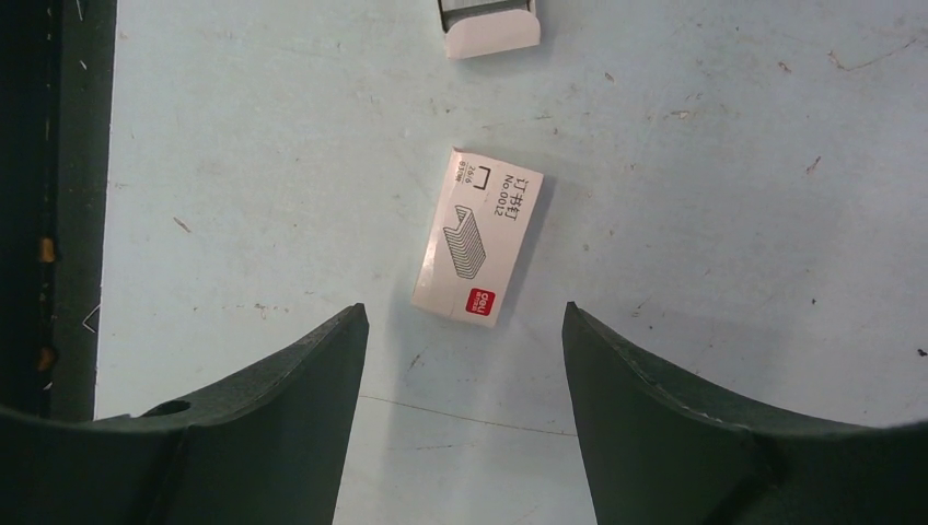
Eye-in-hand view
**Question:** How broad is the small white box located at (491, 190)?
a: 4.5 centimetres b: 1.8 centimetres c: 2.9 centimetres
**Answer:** c

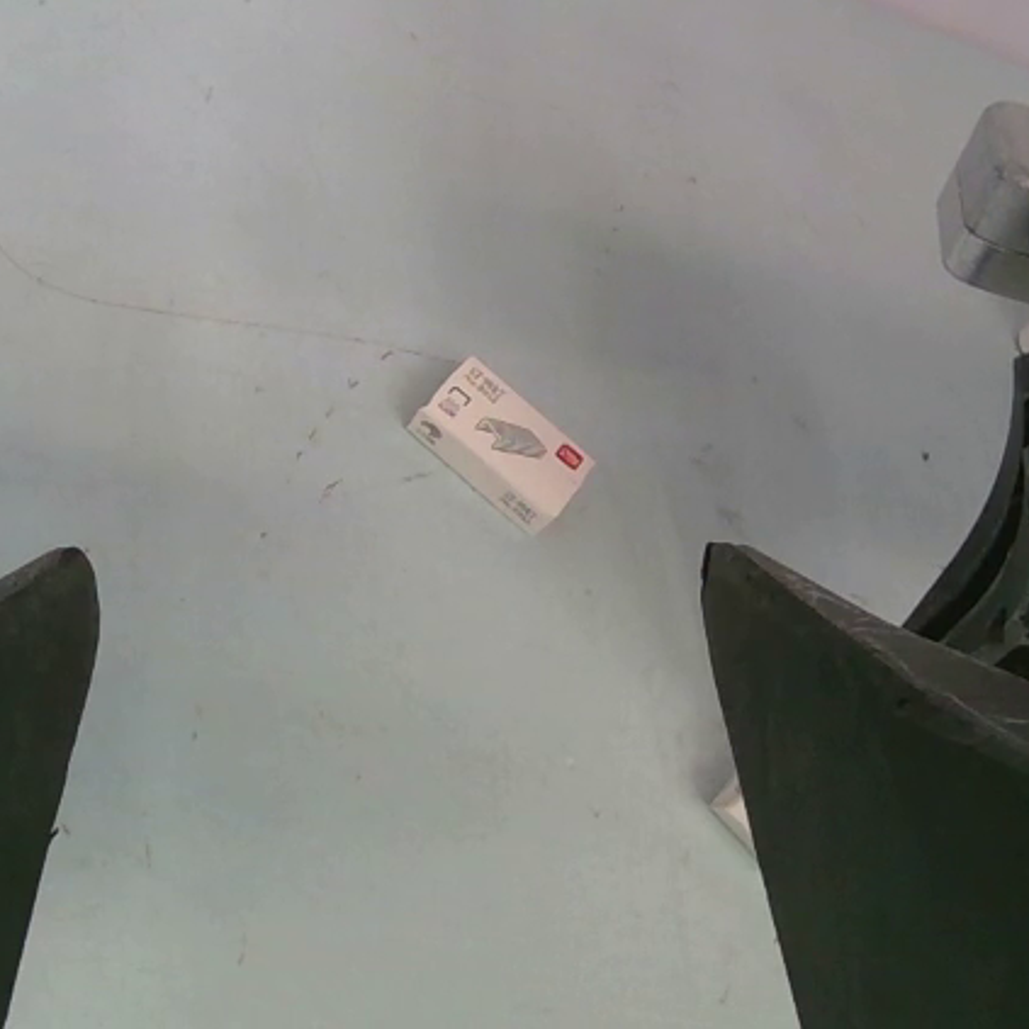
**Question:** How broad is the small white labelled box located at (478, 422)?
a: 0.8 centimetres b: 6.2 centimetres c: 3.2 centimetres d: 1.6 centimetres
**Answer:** c

